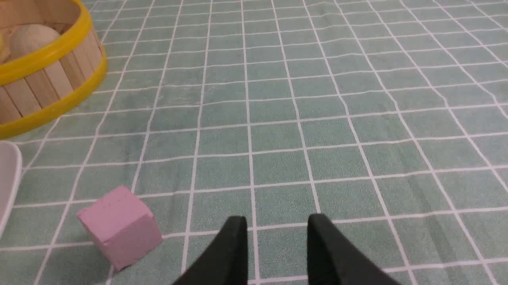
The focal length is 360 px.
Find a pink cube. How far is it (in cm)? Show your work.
Location: (118, 226)
Opposite edges: (102, 196), (143, 256)
Apparent size = sqrt((143 - 102)^2 + (256 - 196)^2) = 73 px
Physical size: about 4.9 cm
Distance from the camera = focal length * physical size / apparent size = 360 * 4.9 / 73 = 24.2 cm
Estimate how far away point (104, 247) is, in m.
0.222
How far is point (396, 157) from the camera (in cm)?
30.6
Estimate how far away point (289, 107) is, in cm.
36.7
